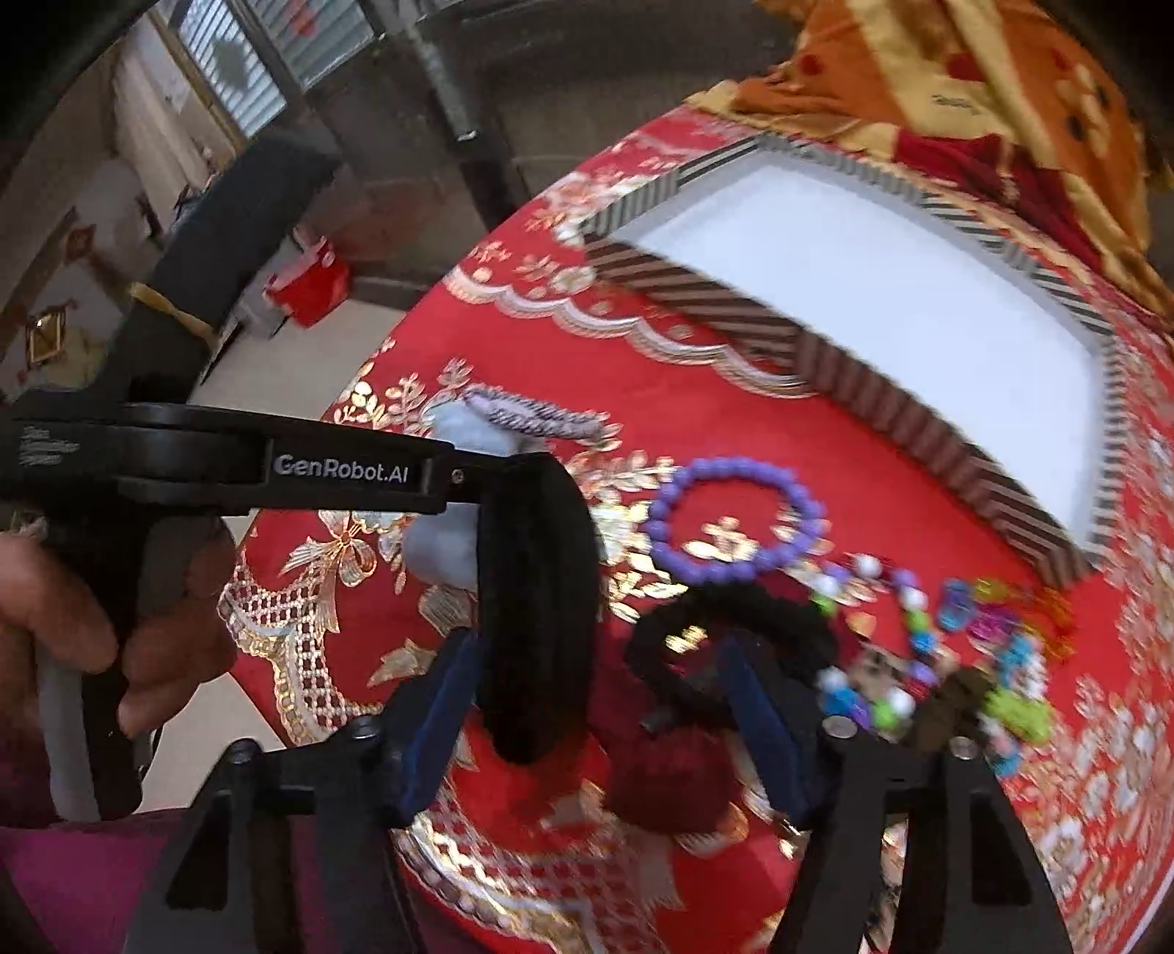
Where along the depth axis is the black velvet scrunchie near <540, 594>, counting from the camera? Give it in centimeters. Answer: The depth is 14 centimeters.
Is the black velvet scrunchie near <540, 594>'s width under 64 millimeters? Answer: yes
